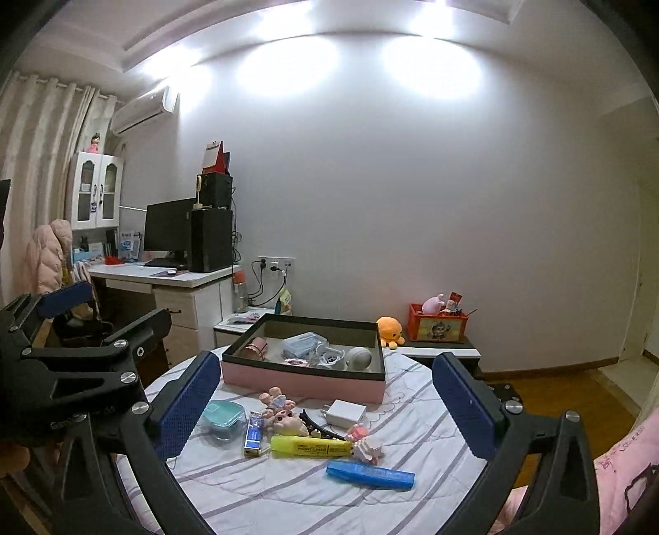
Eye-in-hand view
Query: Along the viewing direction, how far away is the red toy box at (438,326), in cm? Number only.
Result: 124.9
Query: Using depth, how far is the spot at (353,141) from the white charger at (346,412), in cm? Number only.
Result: 145.7
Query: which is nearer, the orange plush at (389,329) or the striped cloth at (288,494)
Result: striped cloth
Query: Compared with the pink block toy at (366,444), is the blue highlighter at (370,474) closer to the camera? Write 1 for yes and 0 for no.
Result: 1
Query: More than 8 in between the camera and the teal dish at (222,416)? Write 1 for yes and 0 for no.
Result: 1
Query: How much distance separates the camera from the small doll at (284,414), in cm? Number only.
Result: 29.6
